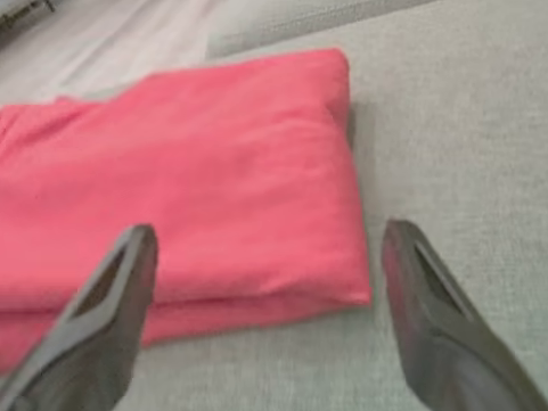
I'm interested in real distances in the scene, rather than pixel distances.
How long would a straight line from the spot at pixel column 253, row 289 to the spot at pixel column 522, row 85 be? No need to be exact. Approx. 162 mm
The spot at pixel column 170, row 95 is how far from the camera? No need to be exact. Approx. 269 mm
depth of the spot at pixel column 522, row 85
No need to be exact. Approx. 258 mm
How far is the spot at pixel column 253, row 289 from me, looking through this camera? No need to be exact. Approx. 188 mm
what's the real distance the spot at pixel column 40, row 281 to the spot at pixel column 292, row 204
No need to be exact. Approx. 101 mm
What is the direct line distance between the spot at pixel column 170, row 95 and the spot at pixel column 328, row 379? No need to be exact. Approx. 157 mm
